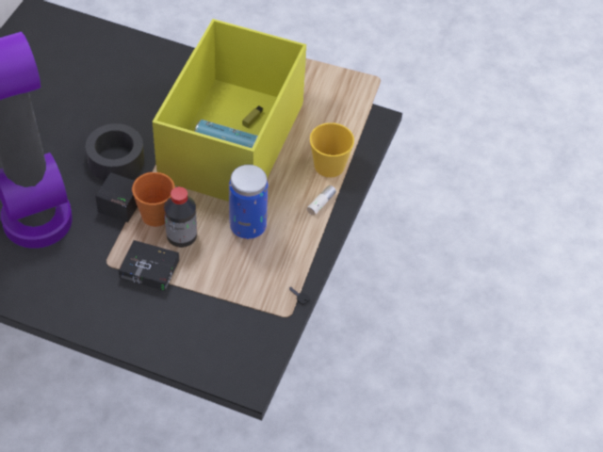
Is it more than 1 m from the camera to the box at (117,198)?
Yes
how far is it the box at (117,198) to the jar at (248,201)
0.26 m
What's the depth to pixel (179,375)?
2.02 m
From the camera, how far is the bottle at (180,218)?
2.12 m
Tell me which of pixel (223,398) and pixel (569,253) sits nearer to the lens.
Pixel (223,398)
